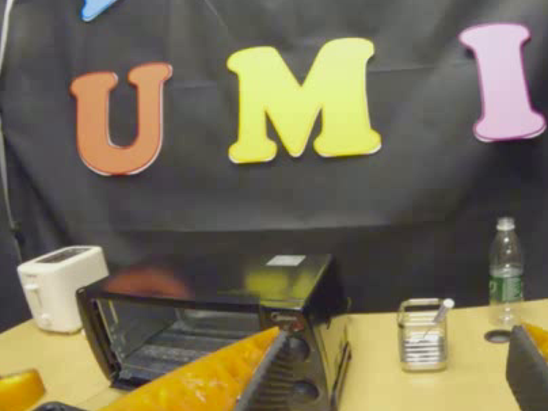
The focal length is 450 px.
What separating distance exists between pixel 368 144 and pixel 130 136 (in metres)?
0.599

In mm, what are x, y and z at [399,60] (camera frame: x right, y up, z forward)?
(278, 379, 926)

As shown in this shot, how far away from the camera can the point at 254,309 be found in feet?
1.645

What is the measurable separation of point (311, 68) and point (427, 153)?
1.172 feet

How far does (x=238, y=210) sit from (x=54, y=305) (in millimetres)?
500

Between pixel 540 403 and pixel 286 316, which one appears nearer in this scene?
pixel 540 403

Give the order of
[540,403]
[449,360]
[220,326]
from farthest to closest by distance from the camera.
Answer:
[220,326]
[449,360]
[540,403]

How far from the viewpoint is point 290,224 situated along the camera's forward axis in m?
1.014

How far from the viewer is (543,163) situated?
83.7cm

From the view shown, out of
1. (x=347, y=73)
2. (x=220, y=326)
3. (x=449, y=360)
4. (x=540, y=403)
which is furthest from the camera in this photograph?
(x=347, y=73)

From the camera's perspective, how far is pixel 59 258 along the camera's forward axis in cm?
98.9

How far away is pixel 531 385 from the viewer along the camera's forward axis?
0.110 metres

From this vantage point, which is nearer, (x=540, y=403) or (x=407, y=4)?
(x=540, y=403)

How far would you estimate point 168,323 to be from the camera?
764 millimetres

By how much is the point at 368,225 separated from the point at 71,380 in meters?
0.731

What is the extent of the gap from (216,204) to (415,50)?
2.032 ft

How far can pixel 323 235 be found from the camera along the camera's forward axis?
3.270ft

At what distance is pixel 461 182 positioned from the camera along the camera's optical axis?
0.894 m

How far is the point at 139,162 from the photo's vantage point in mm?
1070

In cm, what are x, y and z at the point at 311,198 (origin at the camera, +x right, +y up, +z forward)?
(8.5, 1.7, 100.1)

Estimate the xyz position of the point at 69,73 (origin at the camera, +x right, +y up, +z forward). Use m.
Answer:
(-0.603, 0.387, 1.095)

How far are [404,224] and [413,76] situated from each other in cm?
38.5

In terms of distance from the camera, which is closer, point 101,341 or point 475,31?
point 101,341
